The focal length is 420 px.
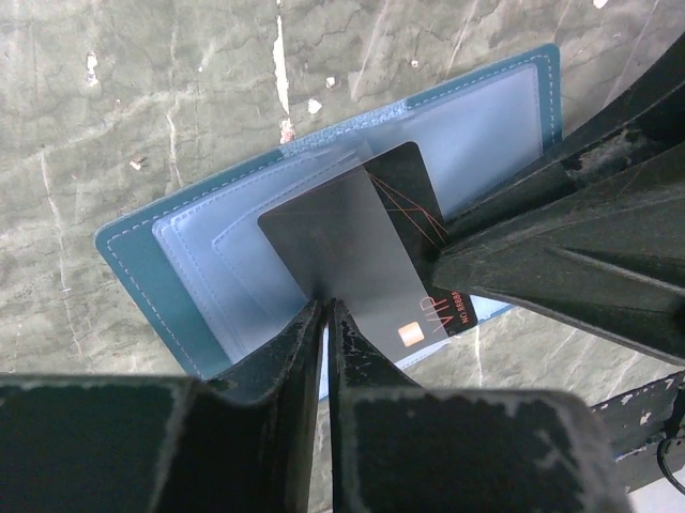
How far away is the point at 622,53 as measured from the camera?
16.0 centimetres

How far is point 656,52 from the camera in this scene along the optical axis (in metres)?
0.166

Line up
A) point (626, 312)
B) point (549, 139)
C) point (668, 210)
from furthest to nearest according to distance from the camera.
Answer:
point (549, 139) → point (626, 312) → point (668, 210)

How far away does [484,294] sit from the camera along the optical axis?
13.7 centimetres

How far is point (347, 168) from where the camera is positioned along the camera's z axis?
132 millimetres

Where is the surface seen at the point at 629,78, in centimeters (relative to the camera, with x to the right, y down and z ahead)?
(11.6, -7.3, 16.6)

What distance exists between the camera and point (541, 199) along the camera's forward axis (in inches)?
5.18

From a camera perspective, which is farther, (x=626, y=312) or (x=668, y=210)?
(x=626, y=312)

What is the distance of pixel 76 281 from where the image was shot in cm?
12.4

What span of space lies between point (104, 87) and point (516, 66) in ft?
0.418

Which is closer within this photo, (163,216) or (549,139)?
(163,216)

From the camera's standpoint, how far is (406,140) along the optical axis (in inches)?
5.41

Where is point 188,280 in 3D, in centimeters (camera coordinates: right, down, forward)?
(-4.7, 0.7, 12.9)

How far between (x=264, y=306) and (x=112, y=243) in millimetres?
50

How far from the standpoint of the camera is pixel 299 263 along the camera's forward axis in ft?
0.455

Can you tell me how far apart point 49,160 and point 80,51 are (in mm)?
29

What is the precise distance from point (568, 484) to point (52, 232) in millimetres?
133

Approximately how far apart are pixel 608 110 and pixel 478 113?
0.125 feet

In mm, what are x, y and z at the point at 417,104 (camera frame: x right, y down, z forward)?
(25, -51, 136)

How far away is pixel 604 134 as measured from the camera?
0.387ft

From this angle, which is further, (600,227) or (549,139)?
(549,139)

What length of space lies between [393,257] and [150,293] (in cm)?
7.9

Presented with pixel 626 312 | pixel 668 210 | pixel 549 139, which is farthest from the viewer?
pixel 549 139
